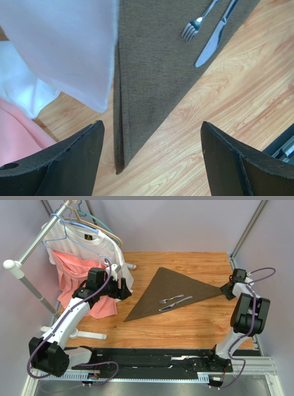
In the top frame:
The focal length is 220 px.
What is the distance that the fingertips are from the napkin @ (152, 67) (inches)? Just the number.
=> 9
